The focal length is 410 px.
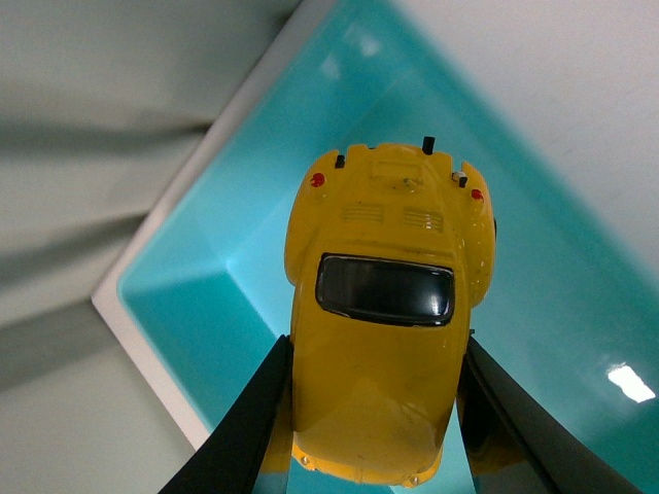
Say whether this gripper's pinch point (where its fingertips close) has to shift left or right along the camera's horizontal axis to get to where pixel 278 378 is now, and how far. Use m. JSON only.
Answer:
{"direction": "left", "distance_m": 0.018}

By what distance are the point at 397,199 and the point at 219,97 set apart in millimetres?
255

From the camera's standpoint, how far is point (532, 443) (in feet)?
0.215

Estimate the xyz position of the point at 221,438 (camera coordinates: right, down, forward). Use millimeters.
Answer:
(-17, 30, 66)

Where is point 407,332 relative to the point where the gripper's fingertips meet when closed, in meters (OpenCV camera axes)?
(0.006, -0.006, -0.023)

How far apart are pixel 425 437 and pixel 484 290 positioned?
3.3cm

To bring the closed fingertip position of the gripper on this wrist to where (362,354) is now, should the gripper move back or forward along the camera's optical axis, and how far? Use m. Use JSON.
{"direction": "back", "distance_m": 0.022}

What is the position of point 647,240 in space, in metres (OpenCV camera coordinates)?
(0.187, -0.007, 0.239)

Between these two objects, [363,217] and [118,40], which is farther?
[118,40]

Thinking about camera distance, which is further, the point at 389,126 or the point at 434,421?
the point at 389,126

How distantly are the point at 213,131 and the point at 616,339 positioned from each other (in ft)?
1.039

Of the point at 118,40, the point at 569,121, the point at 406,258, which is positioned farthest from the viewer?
the point at 569,121

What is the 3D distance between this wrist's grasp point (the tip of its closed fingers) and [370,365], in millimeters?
22

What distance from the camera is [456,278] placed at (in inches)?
3.13

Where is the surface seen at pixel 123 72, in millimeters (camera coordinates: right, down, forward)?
(-106, -93, 209)

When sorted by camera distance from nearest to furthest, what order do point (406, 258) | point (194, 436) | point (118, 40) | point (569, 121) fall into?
point (406, 258), point (118, 40), point (569, 121), point (194, 436)

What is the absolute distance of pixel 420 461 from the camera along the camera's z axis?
84 millimetres

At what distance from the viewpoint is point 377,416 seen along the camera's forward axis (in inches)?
3.23

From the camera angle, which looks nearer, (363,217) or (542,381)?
(363,217)

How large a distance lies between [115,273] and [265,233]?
18.8 centimetres

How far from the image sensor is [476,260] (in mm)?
85

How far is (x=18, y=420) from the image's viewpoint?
0.327 metres

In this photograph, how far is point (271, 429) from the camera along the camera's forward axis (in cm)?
6.8

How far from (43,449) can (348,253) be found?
1.231ft

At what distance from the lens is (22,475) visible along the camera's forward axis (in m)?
0.307

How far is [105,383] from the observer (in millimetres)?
401
